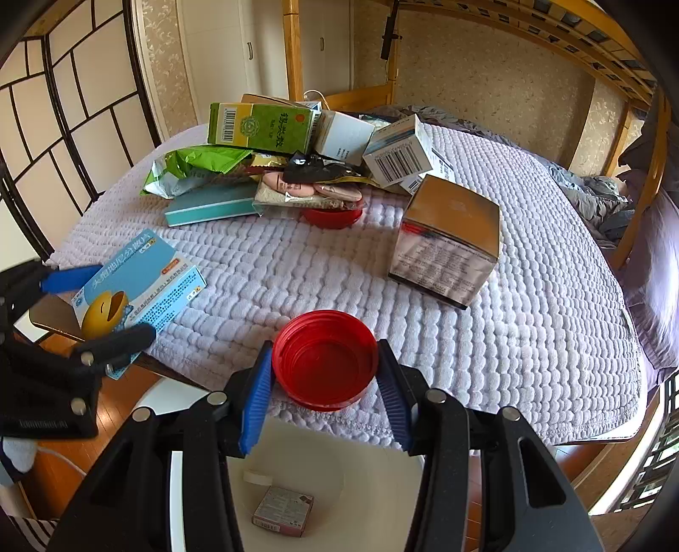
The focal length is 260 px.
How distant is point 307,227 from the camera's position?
0.189m

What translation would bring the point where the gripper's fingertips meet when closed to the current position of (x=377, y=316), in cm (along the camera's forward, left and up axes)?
(1.3, -2.7, 2.0)

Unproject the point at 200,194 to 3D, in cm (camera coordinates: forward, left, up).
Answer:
(19.9, 10.9, 7.9)

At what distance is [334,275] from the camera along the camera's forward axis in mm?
160

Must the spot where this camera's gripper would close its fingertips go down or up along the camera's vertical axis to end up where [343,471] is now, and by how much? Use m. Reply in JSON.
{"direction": "down", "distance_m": 0.261}

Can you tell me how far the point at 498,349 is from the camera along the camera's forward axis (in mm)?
126

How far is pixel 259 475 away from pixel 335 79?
2.577 metres

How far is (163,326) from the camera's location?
13.6cm

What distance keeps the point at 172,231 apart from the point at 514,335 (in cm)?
26.9

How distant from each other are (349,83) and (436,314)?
265.1 centimetres

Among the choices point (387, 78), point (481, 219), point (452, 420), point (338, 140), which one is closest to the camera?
point (452, 420)

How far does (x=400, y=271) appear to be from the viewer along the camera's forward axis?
14.7cm

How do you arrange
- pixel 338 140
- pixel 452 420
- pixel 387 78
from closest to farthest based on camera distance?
pixel 452 420 → pixel 338 140 → pixel 387 78

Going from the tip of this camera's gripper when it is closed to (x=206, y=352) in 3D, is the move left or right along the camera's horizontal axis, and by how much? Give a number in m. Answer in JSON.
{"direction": "left", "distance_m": 0.067}

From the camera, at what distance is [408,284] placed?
15.1 centimetres

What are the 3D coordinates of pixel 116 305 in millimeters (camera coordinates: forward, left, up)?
(120, 126, -12)

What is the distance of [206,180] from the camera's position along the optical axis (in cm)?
21.4

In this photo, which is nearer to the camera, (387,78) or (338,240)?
(338,240)

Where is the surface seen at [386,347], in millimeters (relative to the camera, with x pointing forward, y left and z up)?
(108, -26, -26)

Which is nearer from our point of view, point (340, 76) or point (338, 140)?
point (338, 140)

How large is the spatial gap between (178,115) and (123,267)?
4.674 feet

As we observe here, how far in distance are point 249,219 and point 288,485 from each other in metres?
0.398

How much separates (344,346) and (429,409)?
5.9 centimetres

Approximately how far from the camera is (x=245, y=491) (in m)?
0.307

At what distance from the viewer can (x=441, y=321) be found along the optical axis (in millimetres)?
138

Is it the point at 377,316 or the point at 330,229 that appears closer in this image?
the point at 377,316

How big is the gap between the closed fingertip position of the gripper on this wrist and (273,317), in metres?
0.038
